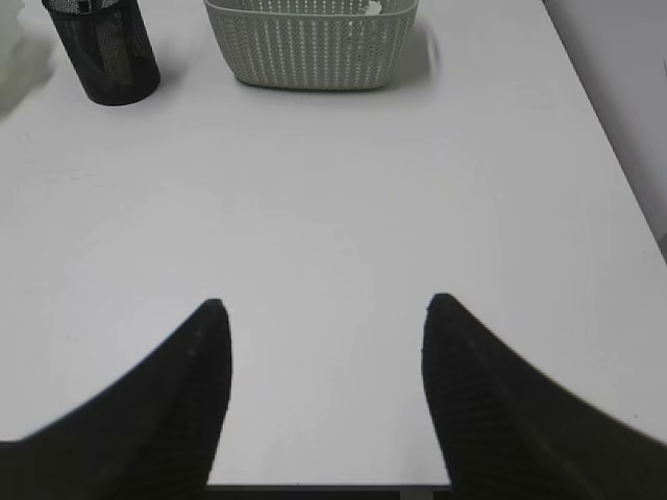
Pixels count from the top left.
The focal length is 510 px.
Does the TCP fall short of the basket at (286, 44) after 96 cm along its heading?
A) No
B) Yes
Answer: A
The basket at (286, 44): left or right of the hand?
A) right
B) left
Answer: B
